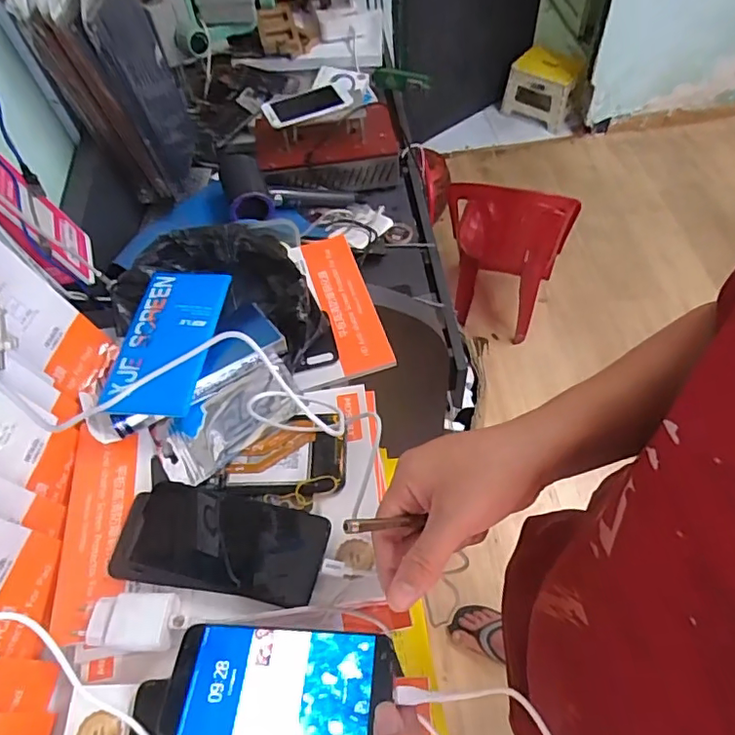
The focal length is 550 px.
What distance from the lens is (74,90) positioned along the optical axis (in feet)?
2.668

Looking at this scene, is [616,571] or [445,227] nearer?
[616,571]

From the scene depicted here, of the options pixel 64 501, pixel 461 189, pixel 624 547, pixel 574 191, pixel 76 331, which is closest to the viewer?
pixel 624 547

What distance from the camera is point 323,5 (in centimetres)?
126.7

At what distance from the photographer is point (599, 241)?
2018 millimetres

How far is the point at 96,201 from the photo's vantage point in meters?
0.902

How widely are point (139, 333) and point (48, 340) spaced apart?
86mm

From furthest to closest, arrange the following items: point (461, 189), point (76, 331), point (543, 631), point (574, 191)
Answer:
point (574, 191), point (461, 189), point (76, 331), point (543, 631)

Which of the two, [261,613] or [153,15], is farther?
[153,15]

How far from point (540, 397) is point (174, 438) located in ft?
4.276

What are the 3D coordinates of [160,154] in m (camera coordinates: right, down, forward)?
(-0.341, -0.349, 0.935)

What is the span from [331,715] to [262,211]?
0.788m

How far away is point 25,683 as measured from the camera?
0.415 m

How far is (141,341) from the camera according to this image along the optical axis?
52.8cm

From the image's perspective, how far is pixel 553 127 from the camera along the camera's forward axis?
2312 mm

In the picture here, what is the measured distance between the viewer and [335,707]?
13.23 inches

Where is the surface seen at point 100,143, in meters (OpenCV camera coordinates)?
(-0.406, -0.339, 0.869)

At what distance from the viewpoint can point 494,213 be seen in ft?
4.662

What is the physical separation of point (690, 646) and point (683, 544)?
0.047 meters

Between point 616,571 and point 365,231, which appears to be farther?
point 365,231

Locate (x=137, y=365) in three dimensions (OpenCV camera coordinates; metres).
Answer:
(-0.211, -0.001, 0.511)

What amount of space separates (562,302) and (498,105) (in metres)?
1.100

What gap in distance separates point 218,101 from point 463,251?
728mm
